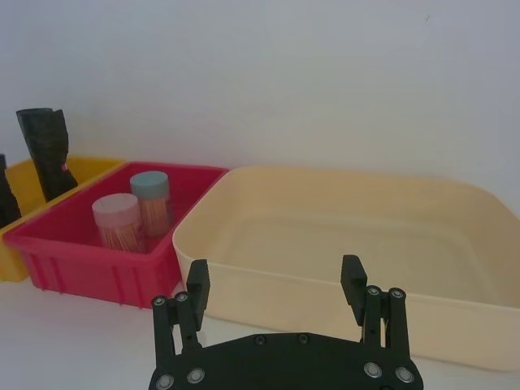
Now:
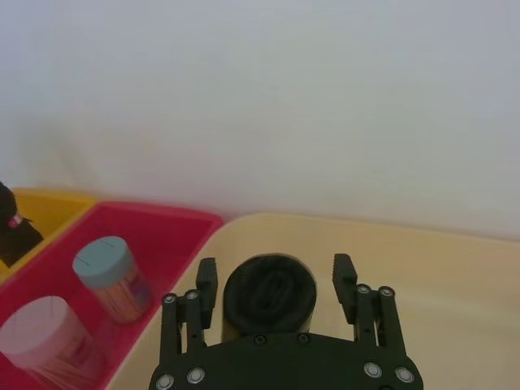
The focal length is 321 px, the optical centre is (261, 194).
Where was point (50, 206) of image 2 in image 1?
[75, 169]
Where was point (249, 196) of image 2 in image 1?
[245, 159]
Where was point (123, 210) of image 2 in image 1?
[146, 167]
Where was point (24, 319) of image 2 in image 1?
[106, 202]
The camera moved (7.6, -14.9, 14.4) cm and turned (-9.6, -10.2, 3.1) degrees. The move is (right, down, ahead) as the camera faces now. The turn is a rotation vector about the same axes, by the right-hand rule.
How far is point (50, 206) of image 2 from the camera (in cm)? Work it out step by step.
Same point in image 1: (75, 169)
Lens distortion: small
With the camera's turn undone = (75, 169) rotated by (9.6, 10.2, -3.1) degrees = (139, 126)
Shift in x = 139 - 50 = 89 px
Pixels from centre = 139 - 261 = -122 px
Depth = (focal length * move right - pixels from centre * move ahead) / shift = (321 * 7.6 - (-122) * 14.4) / 89 = (2439.6 - (-1756.8)) / 89 = 4196.4 / 89 = 47.2 cm
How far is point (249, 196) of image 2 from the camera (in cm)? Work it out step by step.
Same point in image 1: (245, 159)
Lens distortion: small
With the camera's turn undone = (245, 159) rotated by (9.6, 10.2, -3.1) degrees = (299, 102)
Shift in y = 102 - 196 = -94 px
Pixels from centre = 102 - 194 = -92 px
Depth = (focal length * move down - pixels from centre * move ahead) / shift = (321 * (-14.9) - (-92) * 14.4) / (-94) = (-4782.9 - (-1324.8)) / (-94) = -3458.1 / (-94) = 36.8 cm
